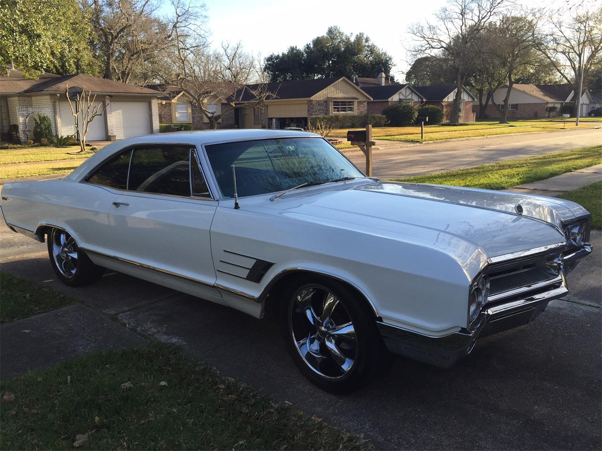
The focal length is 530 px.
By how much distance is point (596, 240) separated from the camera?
6781mm

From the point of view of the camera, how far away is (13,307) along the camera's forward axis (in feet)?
15.7

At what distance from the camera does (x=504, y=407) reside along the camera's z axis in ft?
10.4

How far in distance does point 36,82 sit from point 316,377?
31.0m

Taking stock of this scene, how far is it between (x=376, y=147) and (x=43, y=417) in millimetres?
22705

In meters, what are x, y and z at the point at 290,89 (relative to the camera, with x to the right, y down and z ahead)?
(-0.81, -10.92, 42.88)

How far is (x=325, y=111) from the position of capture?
1655 inches

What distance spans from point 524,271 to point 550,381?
2.58ft

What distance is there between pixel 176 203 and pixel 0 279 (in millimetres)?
2683

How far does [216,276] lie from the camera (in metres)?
3.82

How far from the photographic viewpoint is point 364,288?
3000mm

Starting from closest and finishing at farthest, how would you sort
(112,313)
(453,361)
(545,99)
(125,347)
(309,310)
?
(453,361) < (309,310) < (125,347) < (112,313) < (545,99)

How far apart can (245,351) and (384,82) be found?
58.3m

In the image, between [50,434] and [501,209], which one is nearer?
[50,434]

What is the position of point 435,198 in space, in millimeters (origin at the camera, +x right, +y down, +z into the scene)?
(1014, -204, 4012)

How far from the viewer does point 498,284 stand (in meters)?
3.11

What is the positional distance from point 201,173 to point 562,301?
3.39 meters

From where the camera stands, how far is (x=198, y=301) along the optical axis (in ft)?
16.6

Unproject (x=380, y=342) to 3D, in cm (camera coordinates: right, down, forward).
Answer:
(46, 69, 311)

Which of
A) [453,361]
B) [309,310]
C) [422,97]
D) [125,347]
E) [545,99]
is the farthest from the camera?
[545,99]

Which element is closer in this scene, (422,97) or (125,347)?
(125,347)

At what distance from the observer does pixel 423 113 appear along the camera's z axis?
167ft
